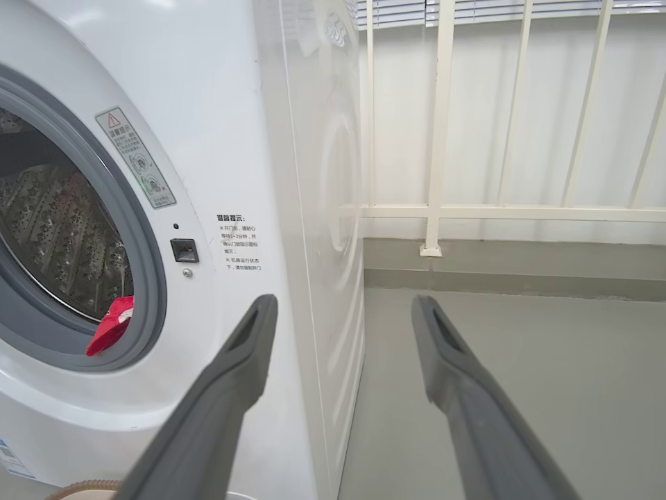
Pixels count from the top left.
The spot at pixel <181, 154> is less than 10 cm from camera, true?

No.

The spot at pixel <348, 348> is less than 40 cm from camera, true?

No.

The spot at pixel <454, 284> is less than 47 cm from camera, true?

No.

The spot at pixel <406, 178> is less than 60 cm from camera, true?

No.

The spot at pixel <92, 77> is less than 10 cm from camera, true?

No.

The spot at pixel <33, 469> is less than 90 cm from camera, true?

Yes.

